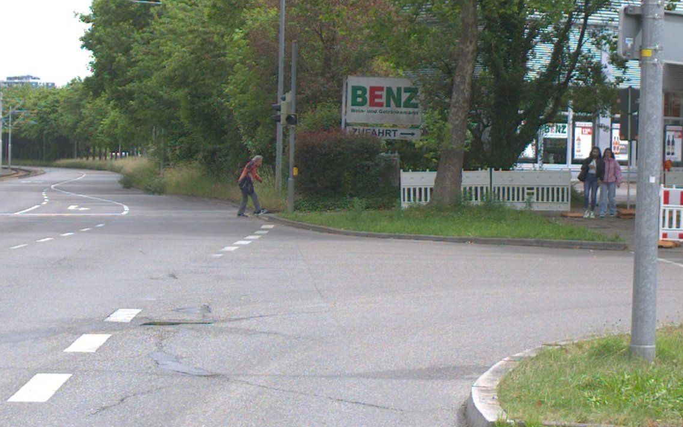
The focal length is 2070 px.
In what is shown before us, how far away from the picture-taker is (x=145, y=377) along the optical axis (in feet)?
46.4

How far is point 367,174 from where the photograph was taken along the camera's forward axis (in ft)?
177

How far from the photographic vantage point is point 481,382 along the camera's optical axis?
14245 mm

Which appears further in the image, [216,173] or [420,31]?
[216,173]

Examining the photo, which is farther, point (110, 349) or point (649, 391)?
point (110, 349)

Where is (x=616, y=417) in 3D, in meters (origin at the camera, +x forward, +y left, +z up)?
(11.50, -1.52, -1.12)

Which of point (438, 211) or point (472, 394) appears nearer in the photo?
point (472, 394)

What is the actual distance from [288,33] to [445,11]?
496 inches

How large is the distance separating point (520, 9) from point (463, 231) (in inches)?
485

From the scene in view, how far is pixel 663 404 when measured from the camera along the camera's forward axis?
11.9 meters

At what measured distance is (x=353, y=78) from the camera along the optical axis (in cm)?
5958

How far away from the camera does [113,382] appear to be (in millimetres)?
13784

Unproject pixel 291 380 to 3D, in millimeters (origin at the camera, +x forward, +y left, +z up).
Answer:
(14071, 343, -1133)

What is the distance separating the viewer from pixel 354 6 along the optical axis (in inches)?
2286

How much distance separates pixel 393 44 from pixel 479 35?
239 inches

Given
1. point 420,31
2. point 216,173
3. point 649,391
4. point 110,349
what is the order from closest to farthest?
point 649,391 → point 110,349 → point 420,31 → point 216,173

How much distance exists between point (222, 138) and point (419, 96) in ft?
81.9

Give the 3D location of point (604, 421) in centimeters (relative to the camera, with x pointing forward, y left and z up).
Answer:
(1140, -144, -114)

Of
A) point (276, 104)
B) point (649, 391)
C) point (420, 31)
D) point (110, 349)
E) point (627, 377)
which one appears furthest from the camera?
point (276, 104)

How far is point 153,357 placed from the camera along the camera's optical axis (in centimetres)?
1552

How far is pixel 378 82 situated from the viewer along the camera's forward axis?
5527cm

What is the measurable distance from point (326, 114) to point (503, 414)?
1750 inches

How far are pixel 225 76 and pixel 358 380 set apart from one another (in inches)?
2208
